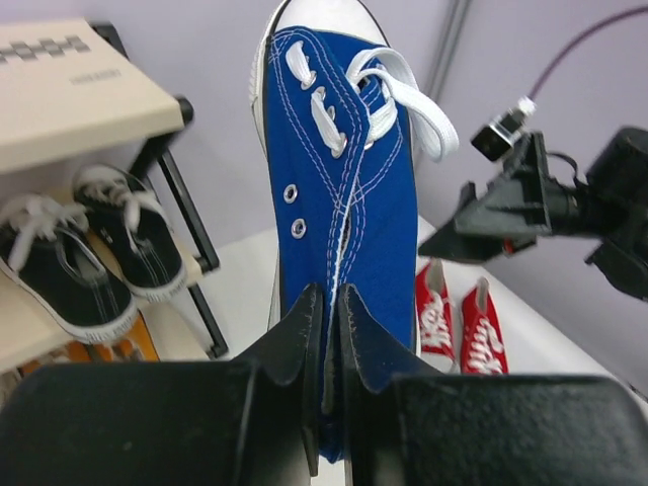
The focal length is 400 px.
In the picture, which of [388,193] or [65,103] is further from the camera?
[65,103]

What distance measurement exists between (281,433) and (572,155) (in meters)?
0.807

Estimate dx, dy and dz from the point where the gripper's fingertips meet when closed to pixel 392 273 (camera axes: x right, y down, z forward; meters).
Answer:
(0.026, -0.006, 0.017)

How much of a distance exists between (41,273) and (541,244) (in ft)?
2.721

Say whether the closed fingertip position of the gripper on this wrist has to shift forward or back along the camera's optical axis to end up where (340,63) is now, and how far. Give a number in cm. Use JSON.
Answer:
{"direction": "forward", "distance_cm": 3.6}

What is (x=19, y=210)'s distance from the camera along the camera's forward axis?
1.431 ft

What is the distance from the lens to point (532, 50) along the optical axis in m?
0.696

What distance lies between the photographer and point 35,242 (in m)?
0.387

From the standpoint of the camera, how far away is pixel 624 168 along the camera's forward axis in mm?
363

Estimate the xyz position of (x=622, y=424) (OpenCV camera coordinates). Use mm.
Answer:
(24, 15, 32)

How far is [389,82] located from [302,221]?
0.253 ft

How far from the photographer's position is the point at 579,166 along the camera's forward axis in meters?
0.693

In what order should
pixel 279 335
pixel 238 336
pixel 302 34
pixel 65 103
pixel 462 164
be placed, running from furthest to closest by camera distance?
pixel 462 164, pixel 238 336, pixel 65 103, pixel 302 34, pixel 279 335

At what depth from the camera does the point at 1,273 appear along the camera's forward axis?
43.2cm

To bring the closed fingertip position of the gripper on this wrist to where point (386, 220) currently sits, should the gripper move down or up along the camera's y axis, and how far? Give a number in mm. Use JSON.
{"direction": "up", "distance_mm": 29}

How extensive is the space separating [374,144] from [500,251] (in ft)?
0.988

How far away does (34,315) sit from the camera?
39.8 cm

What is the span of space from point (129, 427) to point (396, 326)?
5.41 inches

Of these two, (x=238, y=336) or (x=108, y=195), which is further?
(x=238, y=336)

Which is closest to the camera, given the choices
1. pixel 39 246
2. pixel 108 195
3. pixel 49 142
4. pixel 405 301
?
pixel 405 301

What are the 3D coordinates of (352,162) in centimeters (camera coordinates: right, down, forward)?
(0.9, -3.1, 15.3)

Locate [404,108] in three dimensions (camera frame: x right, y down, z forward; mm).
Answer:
(36, -64, 187)

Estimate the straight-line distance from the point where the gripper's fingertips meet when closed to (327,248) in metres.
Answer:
0.017

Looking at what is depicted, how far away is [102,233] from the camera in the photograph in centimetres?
44.4

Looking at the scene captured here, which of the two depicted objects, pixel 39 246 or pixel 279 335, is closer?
pixel 279 335

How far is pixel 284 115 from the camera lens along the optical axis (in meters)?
0.182

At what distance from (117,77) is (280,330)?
36.9 centimetres
